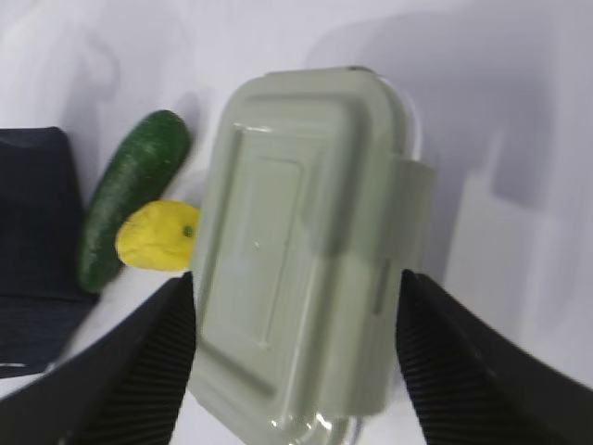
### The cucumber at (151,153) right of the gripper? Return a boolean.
false

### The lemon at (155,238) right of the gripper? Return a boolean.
false

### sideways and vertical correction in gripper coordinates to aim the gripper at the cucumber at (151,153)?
left 9.5 centimeters, then down 2.4 centimeters

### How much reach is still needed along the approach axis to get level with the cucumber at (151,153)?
20.4 centimeters

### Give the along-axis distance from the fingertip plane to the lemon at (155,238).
14.5 centimeters

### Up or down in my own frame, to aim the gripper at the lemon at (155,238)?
down

